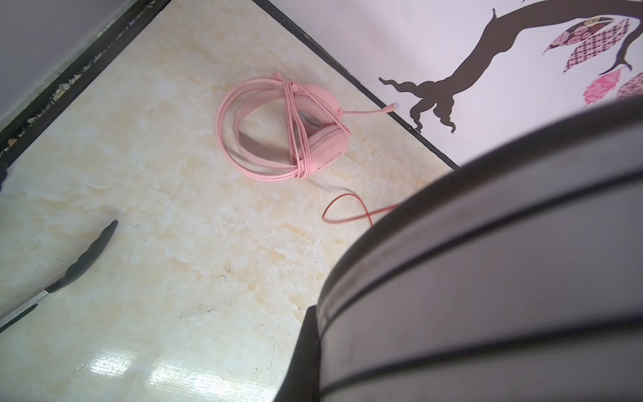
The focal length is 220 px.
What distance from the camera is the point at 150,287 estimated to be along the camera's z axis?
31.9cm

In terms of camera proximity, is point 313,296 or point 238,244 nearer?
point 238,244

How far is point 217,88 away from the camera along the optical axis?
405 mm

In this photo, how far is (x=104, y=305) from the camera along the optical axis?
29.5 cm

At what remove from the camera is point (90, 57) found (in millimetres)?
345

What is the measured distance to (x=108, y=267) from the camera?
302 mm

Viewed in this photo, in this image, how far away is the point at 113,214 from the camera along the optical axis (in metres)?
0.313

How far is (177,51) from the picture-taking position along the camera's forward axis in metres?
0.386

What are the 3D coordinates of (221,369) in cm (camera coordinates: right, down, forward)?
(-15.6, 25.2, 34.0)

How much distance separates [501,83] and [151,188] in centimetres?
68.4

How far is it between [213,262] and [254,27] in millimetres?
429

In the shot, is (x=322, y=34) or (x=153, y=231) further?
(x=322, y=34)

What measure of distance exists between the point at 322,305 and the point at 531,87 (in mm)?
622

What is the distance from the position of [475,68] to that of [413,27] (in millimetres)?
154

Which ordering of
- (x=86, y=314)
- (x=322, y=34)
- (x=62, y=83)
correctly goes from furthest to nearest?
1. (x=322, y=34)
2. (x=62, y=83)
3. (x=86, y=314)

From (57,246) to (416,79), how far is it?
684 mm

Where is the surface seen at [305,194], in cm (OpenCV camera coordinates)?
(-3.9, 0.5, 44.6)

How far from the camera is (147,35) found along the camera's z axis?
1.212 ft

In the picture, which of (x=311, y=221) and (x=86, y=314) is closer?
(x=86, y=314)

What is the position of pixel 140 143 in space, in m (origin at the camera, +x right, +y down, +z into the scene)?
(-0.280, -0.067, 0.341)

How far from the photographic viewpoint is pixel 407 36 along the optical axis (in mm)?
462

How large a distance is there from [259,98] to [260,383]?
1.496ft

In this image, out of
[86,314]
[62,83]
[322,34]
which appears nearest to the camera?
[86,314]
